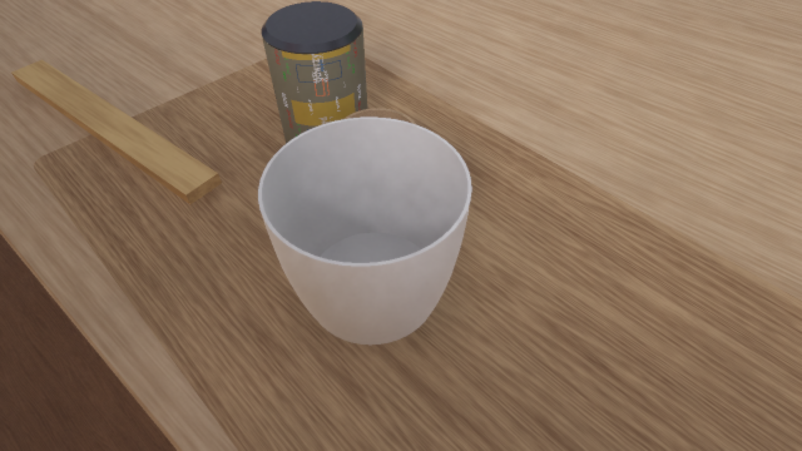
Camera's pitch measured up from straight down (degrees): 41
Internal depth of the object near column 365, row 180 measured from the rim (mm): 94
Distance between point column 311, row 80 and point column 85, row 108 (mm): 249
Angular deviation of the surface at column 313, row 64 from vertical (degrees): 0
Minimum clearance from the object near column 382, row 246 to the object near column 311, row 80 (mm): 70
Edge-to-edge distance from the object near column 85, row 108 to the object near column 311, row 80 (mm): 62
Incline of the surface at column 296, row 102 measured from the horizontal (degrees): 90
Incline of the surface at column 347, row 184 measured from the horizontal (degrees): 84
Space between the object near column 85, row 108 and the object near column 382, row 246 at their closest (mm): 114
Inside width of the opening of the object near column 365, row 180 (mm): 109
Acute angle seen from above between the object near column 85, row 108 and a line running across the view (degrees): 37
